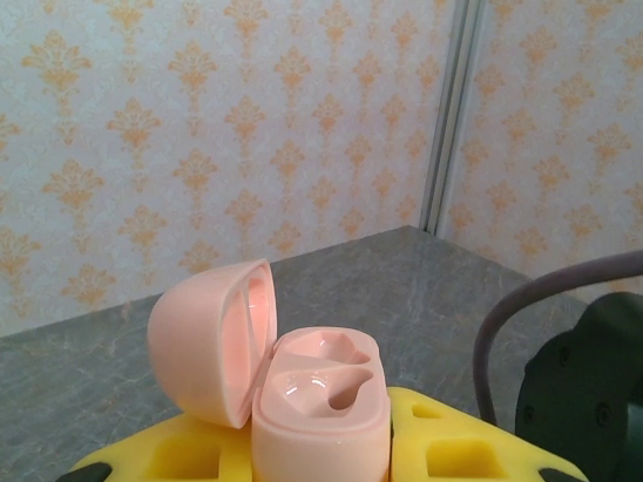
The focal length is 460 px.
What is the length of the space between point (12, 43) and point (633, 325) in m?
0.52

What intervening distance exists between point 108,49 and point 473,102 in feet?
1.98

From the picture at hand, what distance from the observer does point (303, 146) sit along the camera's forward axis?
0.68 metres

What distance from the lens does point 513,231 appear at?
0.81m

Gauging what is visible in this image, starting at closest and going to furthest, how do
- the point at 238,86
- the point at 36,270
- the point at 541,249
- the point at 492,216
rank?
1. the point at 36,270
2. the point at 238,86
3. the point at 541,249
4. the point at 492,216

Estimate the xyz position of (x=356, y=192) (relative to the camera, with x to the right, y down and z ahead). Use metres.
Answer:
(0.059, -0.082, 0.787)

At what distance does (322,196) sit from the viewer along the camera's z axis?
2.423ft

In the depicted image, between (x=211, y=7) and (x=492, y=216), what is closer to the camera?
(x=211, y=7)

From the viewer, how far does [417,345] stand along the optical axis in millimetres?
547

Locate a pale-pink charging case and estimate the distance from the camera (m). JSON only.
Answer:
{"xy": [317, 432], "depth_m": 0.059}

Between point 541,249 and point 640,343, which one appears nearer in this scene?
point 640,343

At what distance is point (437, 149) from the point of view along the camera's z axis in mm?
868

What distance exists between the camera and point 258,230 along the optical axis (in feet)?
2.23

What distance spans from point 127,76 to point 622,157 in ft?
2.18

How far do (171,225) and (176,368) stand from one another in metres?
0.55

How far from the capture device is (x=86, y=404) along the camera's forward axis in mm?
422

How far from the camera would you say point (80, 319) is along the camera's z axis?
0.54 metres

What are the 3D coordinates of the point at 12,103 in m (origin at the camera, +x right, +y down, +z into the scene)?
(-0.296, -0.131, 0.436)
